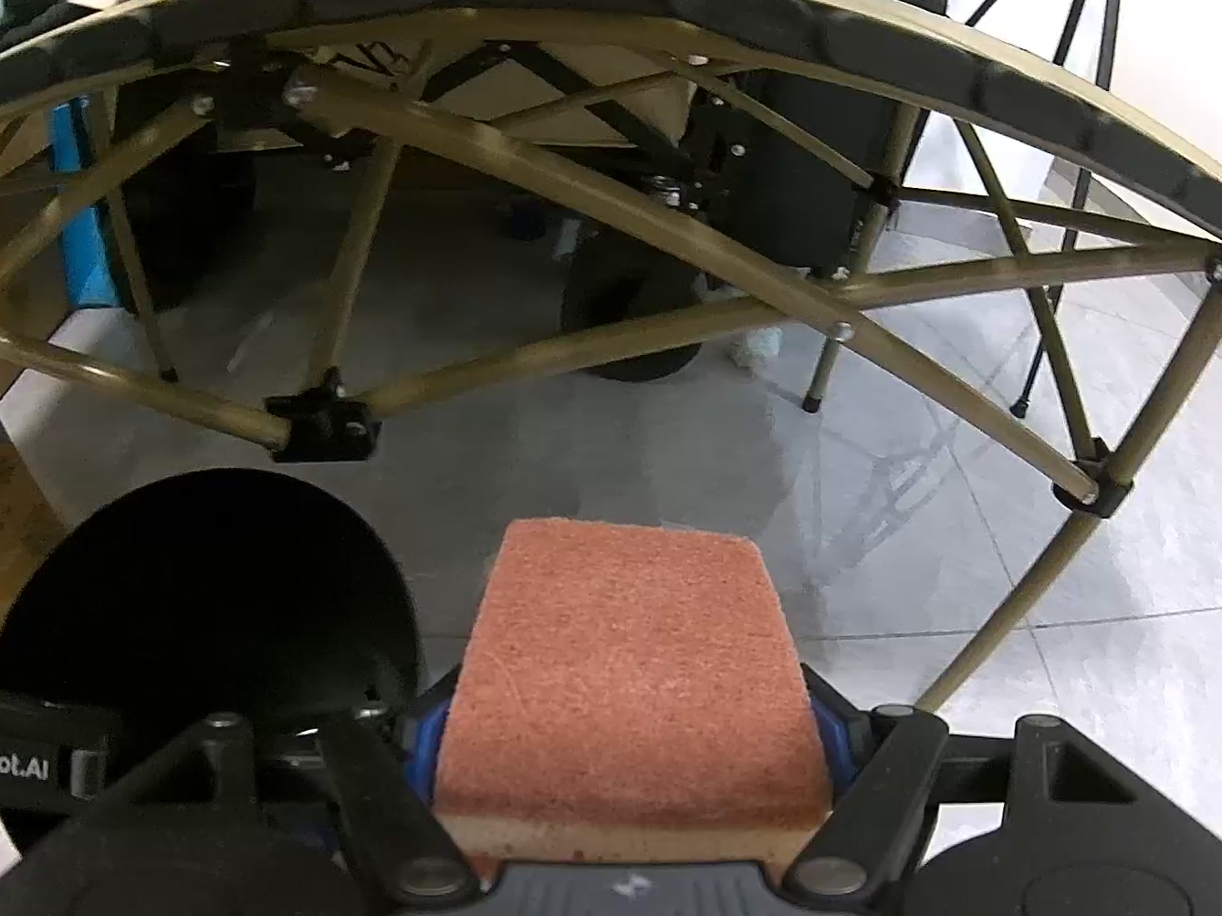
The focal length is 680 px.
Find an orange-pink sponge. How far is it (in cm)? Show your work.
Position in the image: (630, 713)
Edge pixels: (457, 686), (809, 703)
Apparent size = sqrt((809 - 457)^2 + (703 - 686)^2) = 352 px
Physical size ≈ 6.0 cm
Depth = focal length * physical size / apparent size = 680 * 6.0 / 352 = 11.6 cm
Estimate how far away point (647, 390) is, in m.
0.800
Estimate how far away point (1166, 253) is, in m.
0.215
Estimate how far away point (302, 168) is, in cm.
116.8
